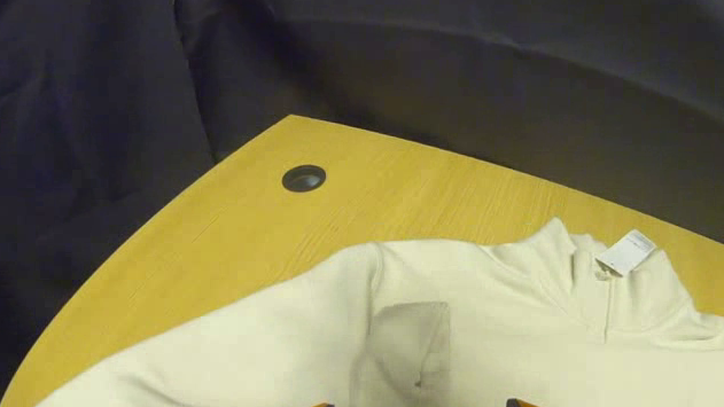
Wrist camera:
distance the cream garment seen at (x=514, y=360) and the wooden table seen at (x=227, y=222)
Answer:
341 millimetres
What is the true 3D distance from point (x=147, y=195) to point (x=686, y=224)?
Answer:
911 millimetres
How far from the camera would you say the cream garment seen at (x=514, y=360) is?
Answer:
239 millimetres
Given point (x=637, y=65) and the wooden table seen at (x=227, y=222), return the one closer to the camera.
Answer:
Point (x=637, y=65)
Estimate how far from the lens point (x=503, y=151) is.
Answer:
454 millimetres
closer one? point (x=321, y=360) / point (x=345, y=198)
Answer:
Point (x=321, y=360)
Estimate the true distance between point (x=240, y=392) and point (x=637, y=65).
Answer:
510 millimetres
